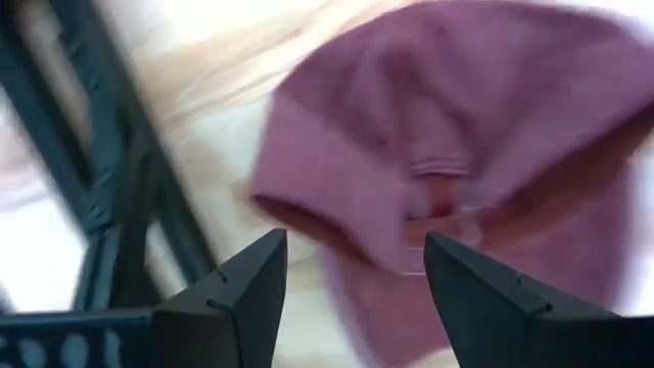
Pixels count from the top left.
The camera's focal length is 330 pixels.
forward reach from the fingertips to the fabric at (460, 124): 3.3 in
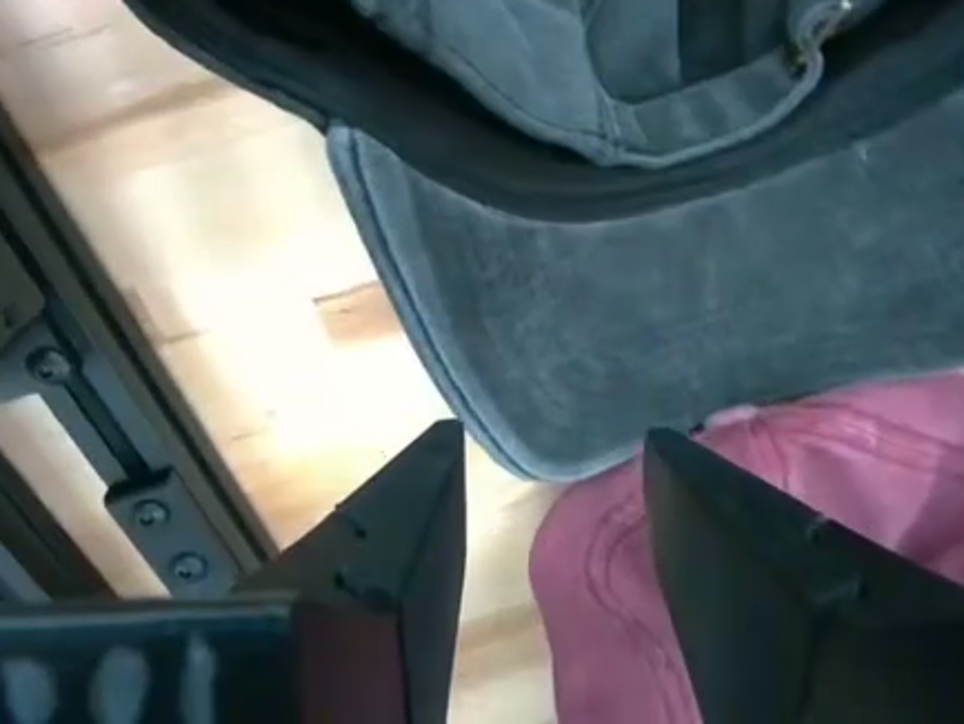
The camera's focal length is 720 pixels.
forward reach from the fingertips to the fabric at (945, 460): 3.5 in
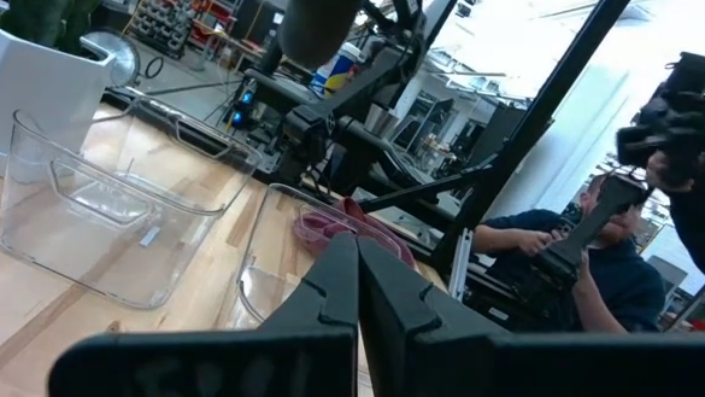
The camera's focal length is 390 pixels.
forward reach from the fingertips to the white pot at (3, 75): 10.6 in
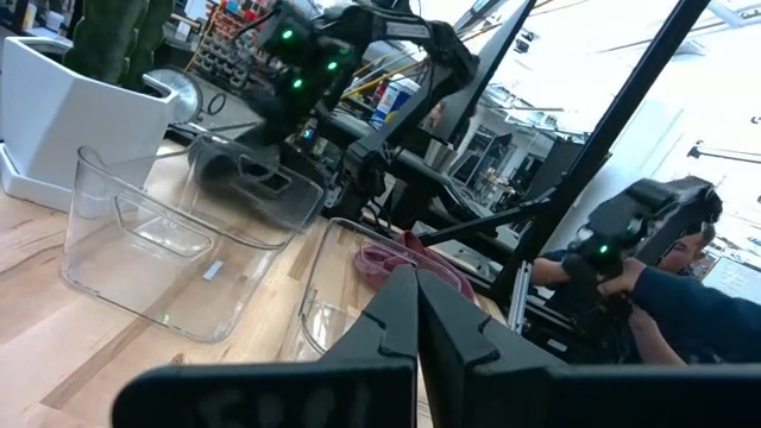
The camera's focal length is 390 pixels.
forward reach from the fingertips to the white pot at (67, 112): 10.6 in
